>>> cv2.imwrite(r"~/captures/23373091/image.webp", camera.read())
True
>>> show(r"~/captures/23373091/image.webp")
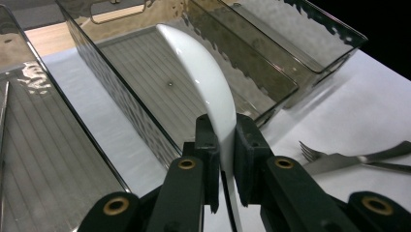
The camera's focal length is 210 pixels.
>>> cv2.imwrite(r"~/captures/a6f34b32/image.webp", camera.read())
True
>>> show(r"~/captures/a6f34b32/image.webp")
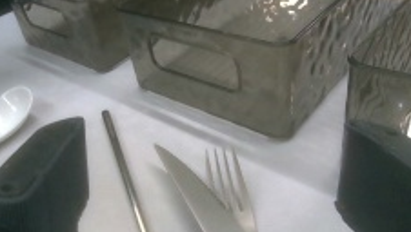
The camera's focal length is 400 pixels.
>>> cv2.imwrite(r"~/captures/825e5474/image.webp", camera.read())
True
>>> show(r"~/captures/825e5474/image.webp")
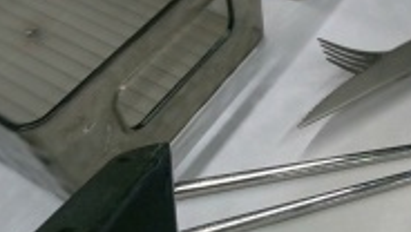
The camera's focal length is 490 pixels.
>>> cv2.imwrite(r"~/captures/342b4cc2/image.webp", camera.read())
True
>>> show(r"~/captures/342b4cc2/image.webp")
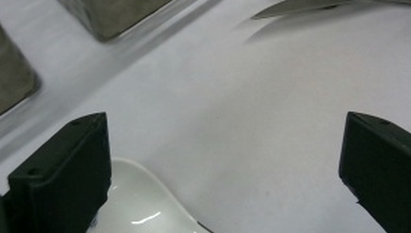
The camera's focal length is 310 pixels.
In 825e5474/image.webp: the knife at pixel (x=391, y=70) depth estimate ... 25.9cm.
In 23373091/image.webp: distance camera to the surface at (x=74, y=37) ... 26.6cm.
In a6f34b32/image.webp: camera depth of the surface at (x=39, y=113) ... 34.3cm.
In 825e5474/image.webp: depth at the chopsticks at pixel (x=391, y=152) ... 23.9cm.
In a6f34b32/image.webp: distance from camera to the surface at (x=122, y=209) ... 24.6cm.
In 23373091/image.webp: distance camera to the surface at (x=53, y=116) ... 23.9cm.
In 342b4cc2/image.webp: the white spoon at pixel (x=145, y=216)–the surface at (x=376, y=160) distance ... 13.0cm.
